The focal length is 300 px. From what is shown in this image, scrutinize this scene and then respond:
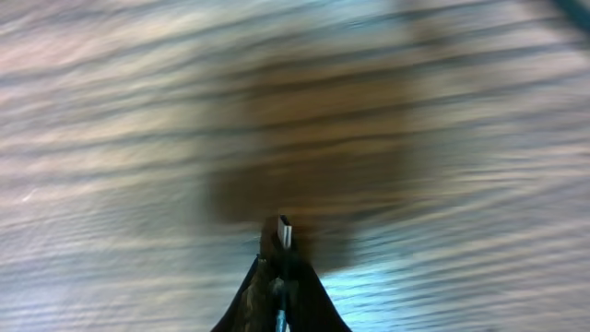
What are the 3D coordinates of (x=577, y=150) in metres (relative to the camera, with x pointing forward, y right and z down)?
(0.080, 0.077, -0.004)

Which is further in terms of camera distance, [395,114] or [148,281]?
[148,281]

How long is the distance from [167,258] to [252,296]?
0.051 metres

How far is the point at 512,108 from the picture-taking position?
0.258 feet

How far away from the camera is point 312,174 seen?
0.295 feet

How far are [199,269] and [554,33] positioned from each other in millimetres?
123

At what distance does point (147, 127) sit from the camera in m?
0.090

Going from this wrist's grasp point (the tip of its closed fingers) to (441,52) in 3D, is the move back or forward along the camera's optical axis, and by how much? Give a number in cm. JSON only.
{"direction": "back", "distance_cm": 1.9}

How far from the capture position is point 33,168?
0.324 ft

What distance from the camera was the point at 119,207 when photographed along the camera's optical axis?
10.0cm

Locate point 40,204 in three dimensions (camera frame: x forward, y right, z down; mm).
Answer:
(103, -88, 14)

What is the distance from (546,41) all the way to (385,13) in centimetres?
4.0

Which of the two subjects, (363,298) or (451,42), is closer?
(451,42)

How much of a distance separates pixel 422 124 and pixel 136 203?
92mm

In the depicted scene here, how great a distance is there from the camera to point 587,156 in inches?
3.17

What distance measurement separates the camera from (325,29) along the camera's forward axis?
0.254 feet

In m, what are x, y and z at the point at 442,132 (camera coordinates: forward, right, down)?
(0.082, 0.042, -0.009)

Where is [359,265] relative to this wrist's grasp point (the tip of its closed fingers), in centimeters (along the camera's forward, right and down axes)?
(0.3, 2.2, -0.2)

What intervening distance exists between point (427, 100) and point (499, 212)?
4.1cm

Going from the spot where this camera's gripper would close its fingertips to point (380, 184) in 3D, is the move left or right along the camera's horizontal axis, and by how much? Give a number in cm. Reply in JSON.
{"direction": "right", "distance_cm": 2.6}

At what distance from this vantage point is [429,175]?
0.086 meters

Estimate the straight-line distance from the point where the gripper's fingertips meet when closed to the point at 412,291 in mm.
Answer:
41

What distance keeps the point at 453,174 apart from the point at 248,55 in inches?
2.63

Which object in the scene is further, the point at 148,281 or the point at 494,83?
the point at 148,281

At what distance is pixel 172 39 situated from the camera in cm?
8.2
